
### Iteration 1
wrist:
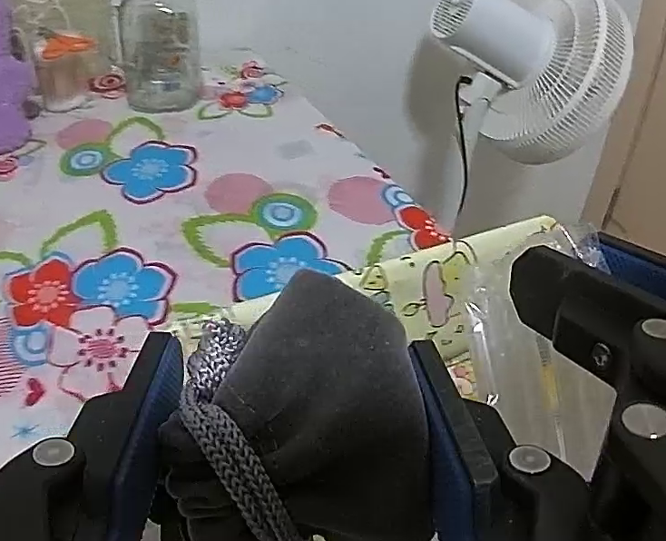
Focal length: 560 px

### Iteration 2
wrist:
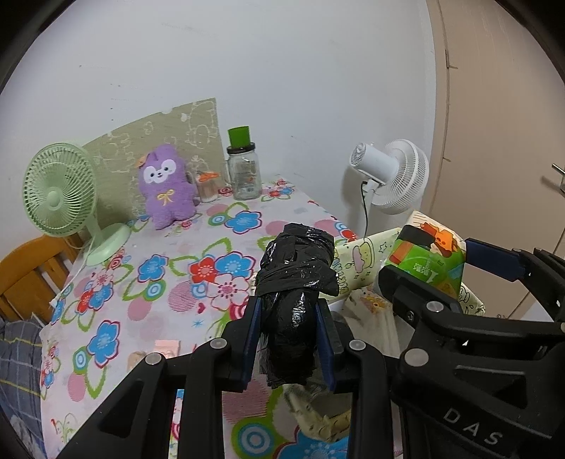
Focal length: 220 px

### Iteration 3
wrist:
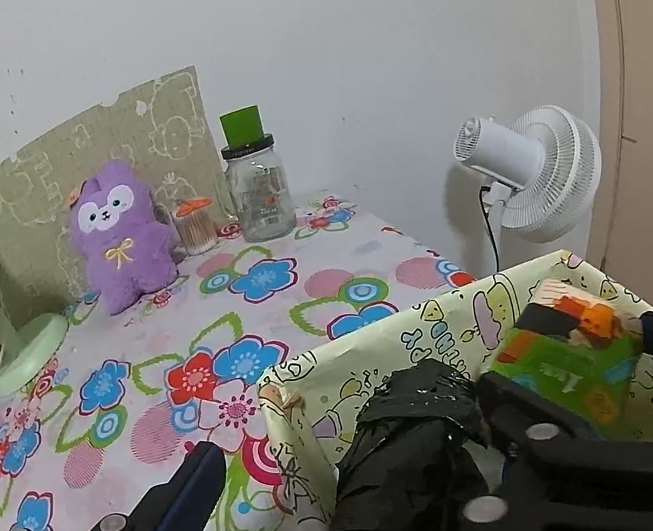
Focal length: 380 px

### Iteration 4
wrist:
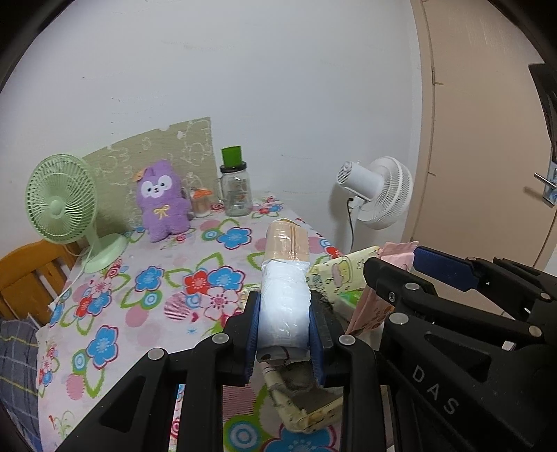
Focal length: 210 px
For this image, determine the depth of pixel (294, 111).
roughly 24.7 in
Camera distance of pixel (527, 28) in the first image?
roughly 26.0 in
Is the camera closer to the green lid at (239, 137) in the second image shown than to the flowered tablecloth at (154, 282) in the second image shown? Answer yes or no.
no
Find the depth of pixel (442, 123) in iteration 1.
roughly 37.6 in
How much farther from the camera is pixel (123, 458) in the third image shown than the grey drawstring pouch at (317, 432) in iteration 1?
6.2 in
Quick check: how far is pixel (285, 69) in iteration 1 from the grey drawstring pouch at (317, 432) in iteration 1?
roughly 28.0 in
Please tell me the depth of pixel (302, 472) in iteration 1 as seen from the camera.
roughly 3.6 in
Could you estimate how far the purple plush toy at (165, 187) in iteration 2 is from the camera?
roughly 18.0 in
